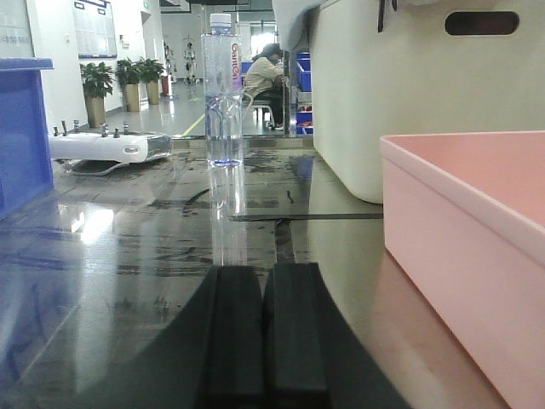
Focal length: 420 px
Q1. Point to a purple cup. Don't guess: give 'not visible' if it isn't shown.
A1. not visible

Q2. How far off is point (422, 328) from whoever took this picture?
A2. approx. 27.1cm

Q3. Find the distance between the white controller and the camera. Don't guess: give 'not visible' if it isn't shown.
A3. approx. 61.0cm

